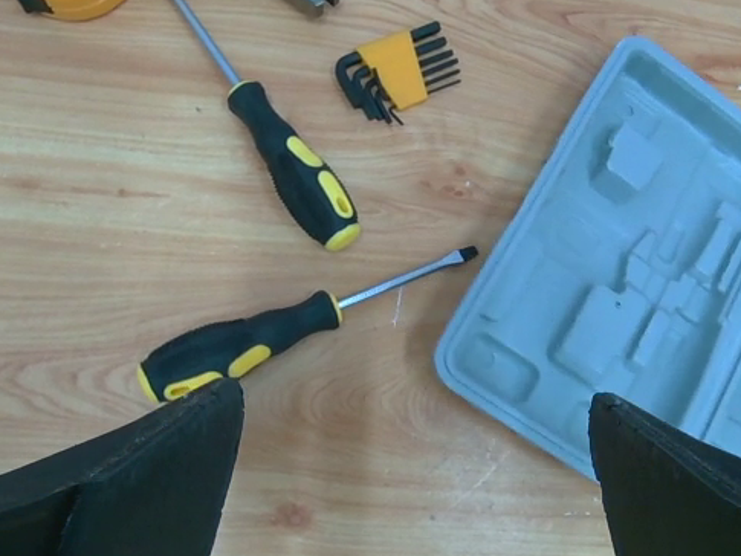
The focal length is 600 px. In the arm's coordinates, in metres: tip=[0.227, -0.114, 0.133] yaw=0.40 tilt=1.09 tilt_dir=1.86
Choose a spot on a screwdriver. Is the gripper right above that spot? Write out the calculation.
Screwdriver: at (317, 199)
Going straight down, the gripper lands at: (359, 421)
Gap right in the image ≈ -0.025 m
Gap up in the image ≈ 0.090 m
Image right, in the arm's axes = (cos(yaw), sin(yaw)) = (cos(0.40), sin(0.40)) = (0.921, 0.389)
Image up, in the arm's axes = (-sin(yaw), cos(yaw)) = (-0.389, 0.921)
Move = gap right × image right + gap up × image up = -0.025 × (0.921, 0.389) + 0.090 × (-0.389, 0.921) = (-0.058, 0.073) m
Goal = tip + move = (0.227, -0.114) + (-0.058, 0.073) = (0.169, -0.041) m
Length of the move = √((-0.058)² + 0.073²) = 0.093 m
Lined up (within 0.02 m)? 0.093 ≥ 0.02, so no
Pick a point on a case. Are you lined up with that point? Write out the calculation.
Case: at (666, 272)
Going straight down, the gripper lands at: (359, 421)
Gap right in the image ≈ 0.149 m
Gap up in the image ≈ 0.078 m
Image right, in the arm's axes = (cos(yaw), sin(yaw)) = (cos(0.40), sin(0.40)) = (0.921, 0.389)
Image up, in the arm's axes = (-sin(yaw), cos(yaw)) = (-0.389, 0.921)
Move = gap right × image right + gap up × image up = 0.149 × (0.921, 0.389) + 0.078 × (-0.389, 0.921) = (0.107, 0.130) m
Goal = tip + move = (0.227, -0.114) + (0.107, 0.130) = (0.334, 0.016) m
Length of the move = √(0.107² + 0.130²) = 0.168 m
Lined up (within 0.02 m)? 0.168 ≥ 0.02, so no
